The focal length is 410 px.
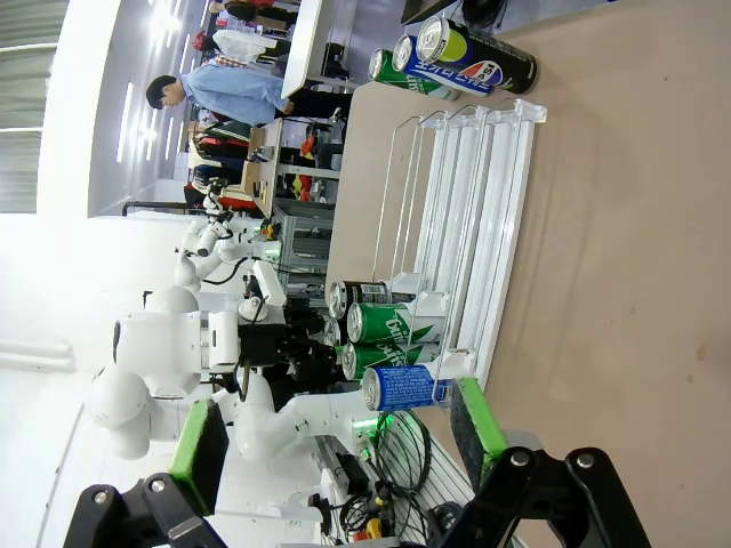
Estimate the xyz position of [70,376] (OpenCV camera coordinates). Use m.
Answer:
(-3.048, 0.963, 3.442)

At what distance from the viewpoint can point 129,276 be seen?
362.4 cm

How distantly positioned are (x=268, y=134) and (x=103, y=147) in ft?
7.995

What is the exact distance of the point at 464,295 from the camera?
54.6cm

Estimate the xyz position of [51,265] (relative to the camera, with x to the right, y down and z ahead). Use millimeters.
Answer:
(-3132, -169, 3307)

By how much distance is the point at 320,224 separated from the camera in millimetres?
2806

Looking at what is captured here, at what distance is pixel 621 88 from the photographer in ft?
1.026

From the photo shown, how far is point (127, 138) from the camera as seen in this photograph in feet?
13.863

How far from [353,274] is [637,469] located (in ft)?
2.439

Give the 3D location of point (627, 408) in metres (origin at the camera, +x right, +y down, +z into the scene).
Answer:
(0.229, 0.111, 0.306)

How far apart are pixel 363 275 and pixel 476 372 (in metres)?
0.436

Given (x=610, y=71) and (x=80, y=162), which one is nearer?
(x=610, y=71)

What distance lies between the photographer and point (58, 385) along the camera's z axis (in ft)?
10.687

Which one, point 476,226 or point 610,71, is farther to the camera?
point 476,226

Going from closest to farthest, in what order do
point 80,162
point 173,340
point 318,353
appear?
point 173,340
point 318,353
point 80,162

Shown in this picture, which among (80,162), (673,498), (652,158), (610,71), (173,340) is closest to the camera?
(673,498)

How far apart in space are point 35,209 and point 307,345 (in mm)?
4234

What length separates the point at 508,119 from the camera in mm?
457

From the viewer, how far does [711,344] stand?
0.777 ft

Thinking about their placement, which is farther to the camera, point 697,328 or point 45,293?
point 45,293

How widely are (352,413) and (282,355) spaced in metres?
0.553

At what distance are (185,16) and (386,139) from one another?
6.350 metres

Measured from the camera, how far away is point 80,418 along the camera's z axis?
292.6cm
